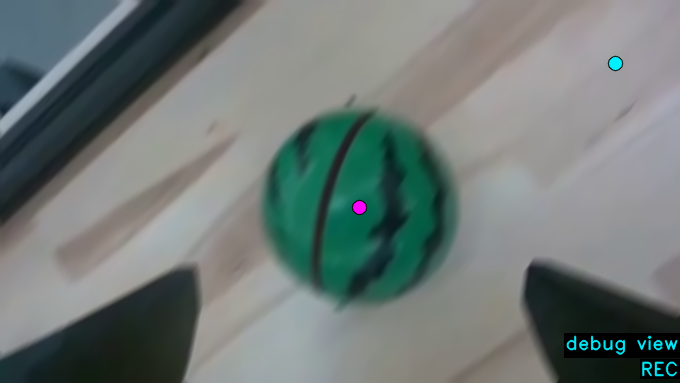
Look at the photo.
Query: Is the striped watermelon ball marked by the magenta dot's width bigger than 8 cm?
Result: No.
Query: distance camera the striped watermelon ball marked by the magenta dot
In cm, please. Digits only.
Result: 13.2
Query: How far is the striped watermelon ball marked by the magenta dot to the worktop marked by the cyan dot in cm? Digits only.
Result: 11.8
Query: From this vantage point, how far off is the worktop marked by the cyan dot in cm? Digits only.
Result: 17.5
